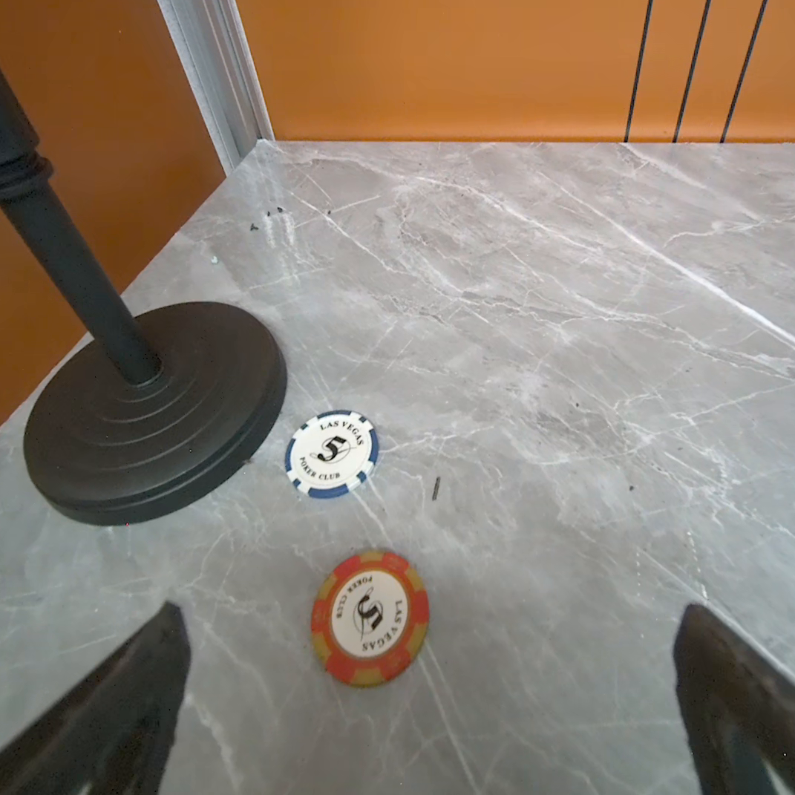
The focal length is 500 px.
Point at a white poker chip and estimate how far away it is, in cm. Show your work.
Position in the image: (330, 454)
Endpoints: (291, 481), (373, 426)
Size in the image = sqrt((373 - 291)**2 + (481 - 426)**2) = 99 px
Real size ~ 4.0 cm
Distance from the camera = focal length * real size / size in the image = 500 * 4.0 / 99 = 20.2 cm
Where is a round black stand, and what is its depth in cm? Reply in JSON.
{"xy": [155, 414], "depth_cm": 21.7}
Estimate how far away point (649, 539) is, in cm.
17.8
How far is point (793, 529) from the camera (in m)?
0.176
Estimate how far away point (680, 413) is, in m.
0.213
